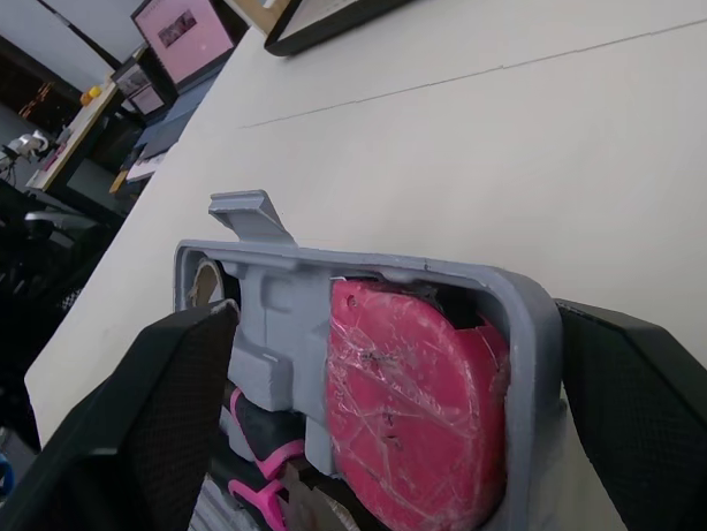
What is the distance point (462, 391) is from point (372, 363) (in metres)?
0.023

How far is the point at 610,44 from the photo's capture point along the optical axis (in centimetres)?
20.8

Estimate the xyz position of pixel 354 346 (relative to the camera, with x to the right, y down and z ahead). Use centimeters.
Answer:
(0.0, 1.9, 10.5)

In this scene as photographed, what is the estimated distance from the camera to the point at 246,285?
0.525 feet

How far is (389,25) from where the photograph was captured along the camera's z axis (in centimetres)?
37.8

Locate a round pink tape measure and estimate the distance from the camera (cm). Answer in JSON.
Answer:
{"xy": [408, 408], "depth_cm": 9.0}

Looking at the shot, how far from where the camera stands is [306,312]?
13.6cm

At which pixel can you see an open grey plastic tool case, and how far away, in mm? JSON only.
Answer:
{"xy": [531, 338], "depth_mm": 78}

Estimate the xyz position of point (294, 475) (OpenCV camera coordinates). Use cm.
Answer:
(-1.8, 6.5, 13.8)

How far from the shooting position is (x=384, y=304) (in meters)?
0.098

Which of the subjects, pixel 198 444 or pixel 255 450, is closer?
pixel 198 444

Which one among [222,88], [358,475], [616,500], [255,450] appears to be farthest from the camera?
[222,88]

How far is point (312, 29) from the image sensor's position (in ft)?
1.458

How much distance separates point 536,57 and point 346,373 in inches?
8.44

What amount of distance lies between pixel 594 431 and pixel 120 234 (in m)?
0.697

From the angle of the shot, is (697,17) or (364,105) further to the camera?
(364,105)

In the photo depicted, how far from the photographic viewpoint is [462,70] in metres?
0.277

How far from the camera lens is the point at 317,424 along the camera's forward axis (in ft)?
0.448
